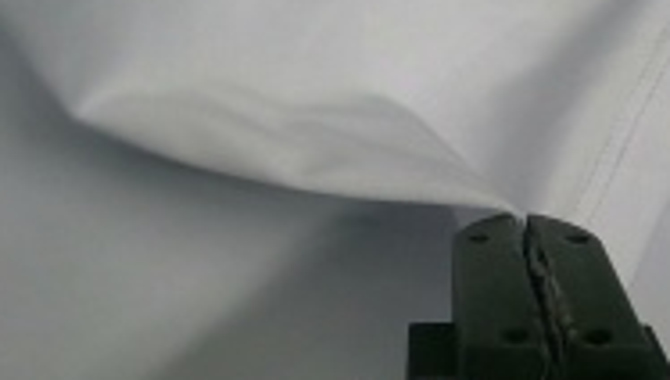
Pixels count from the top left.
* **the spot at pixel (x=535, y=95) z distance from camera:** 0.14 meters
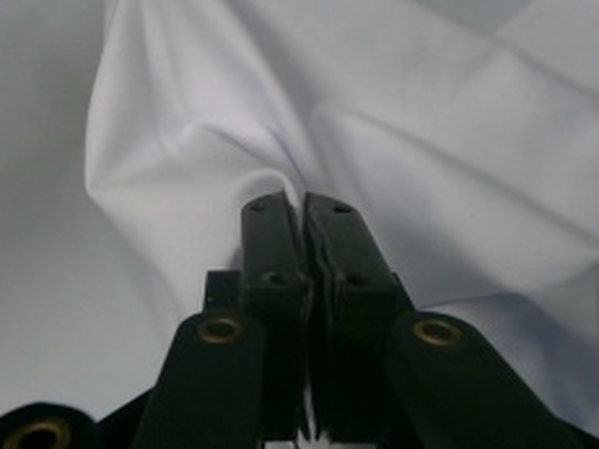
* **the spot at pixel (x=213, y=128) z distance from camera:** 0.15 meters
